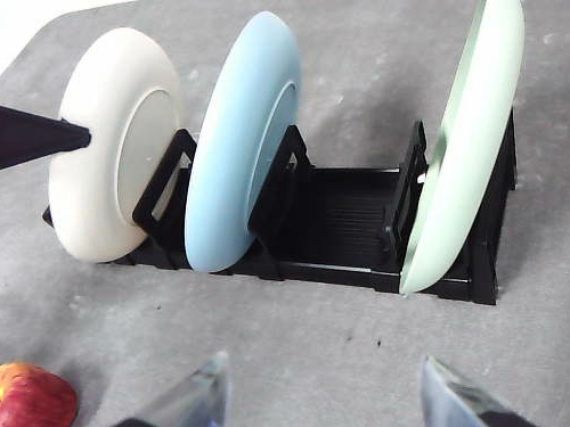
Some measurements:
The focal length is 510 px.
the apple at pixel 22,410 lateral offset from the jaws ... 23.1 centimetres to the left.
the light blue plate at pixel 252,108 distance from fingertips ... 22.4 centimetres.
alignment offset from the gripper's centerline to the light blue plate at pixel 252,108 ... 4.4 centimetres to the left; 5.2 centimetres up.
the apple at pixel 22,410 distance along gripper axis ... 21.4 centimetres.
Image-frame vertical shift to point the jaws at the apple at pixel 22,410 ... Down.
